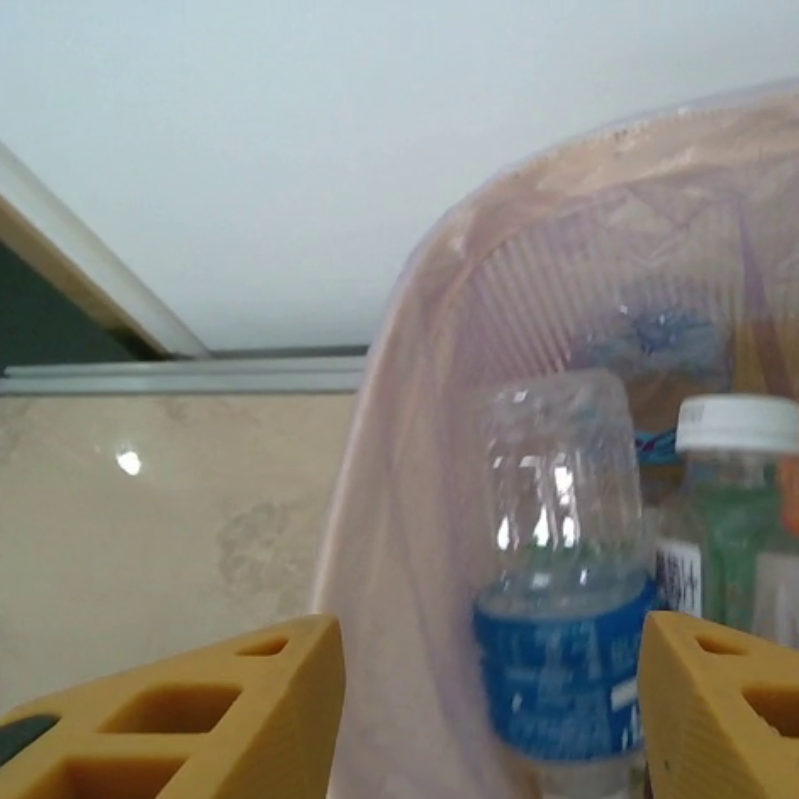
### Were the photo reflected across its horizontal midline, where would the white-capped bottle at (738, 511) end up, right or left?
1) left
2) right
2

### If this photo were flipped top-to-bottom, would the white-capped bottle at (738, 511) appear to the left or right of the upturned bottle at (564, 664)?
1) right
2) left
1

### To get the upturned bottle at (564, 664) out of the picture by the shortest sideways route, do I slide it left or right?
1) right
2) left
1

